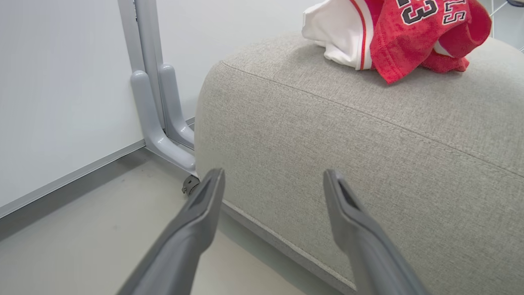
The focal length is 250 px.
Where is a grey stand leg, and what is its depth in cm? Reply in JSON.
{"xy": [159, 144], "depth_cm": 57.7}
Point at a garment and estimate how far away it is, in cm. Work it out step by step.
Pixel: (388, 30)
Edge pixels: (304, 36), (487, 36)
Apparent span = 487 − 304 = 183 px
Real span ≈ 19.2 cm
Depth = focal length × real span / apparent span = 250 × 19.2 / 183 = 26.2 cm
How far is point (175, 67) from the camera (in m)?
0.581
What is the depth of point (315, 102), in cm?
27.3
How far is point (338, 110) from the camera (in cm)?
26.2
